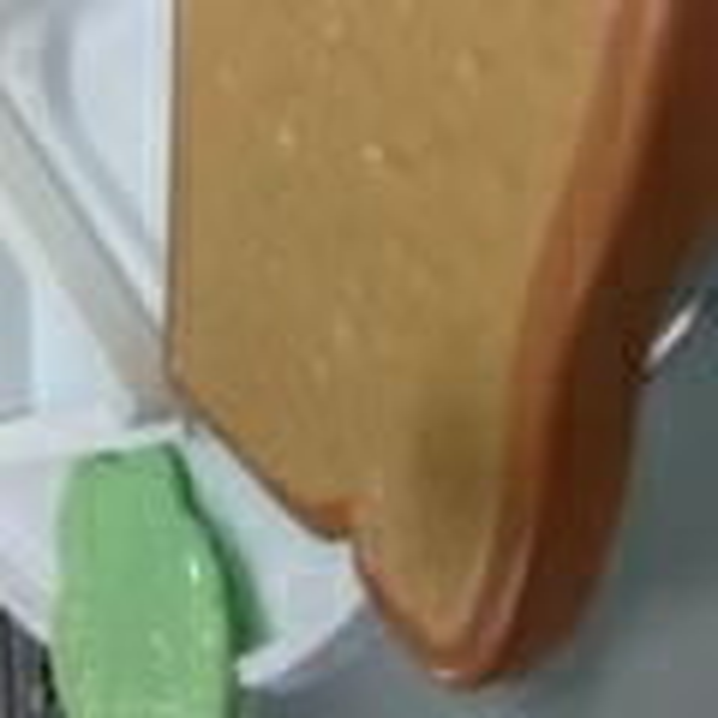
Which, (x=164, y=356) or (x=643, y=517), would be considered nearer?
(x=164, y=356)

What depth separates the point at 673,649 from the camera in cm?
21.5

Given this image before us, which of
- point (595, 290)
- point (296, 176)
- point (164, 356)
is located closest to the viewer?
point (595, 290)

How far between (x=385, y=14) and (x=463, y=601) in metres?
0.06

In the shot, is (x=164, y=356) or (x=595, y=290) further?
(x=164, y=356)

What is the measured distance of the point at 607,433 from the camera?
0.08m

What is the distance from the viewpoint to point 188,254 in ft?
0.43

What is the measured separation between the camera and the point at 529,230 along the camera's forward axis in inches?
2.99

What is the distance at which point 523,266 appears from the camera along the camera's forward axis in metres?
0.08

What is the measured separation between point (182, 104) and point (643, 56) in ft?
0.26

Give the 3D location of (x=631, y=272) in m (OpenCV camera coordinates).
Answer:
(0.020, -0.009, 0.075)

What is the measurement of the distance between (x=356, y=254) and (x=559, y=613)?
4.2cm

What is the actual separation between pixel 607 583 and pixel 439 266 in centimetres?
15.9

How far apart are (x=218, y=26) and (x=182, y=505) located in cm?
8.9

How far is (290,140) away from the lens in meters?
0.10

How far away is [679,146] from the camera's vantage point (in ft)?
0.23

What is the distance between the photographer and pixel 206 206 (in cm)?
12.5

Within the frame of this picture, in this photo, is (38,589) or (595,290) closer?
(595,290)

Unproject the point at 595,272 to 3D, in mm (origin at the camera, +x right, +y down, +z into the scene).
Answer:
(17, -9, 74)

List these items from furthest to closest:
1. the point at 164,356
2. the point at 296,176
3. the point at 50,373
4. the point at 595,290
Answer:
the point at 50,373 → the point at 164,356 → the point at 296,176 → the point at 595,290

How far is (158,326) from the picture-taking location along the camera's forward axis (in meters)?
0.15

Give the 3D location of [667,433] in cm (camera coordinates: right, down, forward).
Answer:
(6.3, 1.1, 20.7)

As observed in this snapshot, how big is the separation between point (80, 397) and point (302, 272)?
4.08 inches
